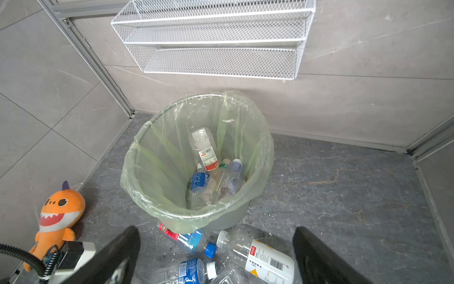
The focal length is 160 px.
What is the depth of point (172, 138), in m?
0.399
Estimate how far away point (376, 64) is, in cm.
38.6
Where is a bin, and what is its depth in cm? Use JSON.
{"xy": [152, 171], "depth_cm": 33.8}
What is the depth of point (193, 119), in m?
0.403
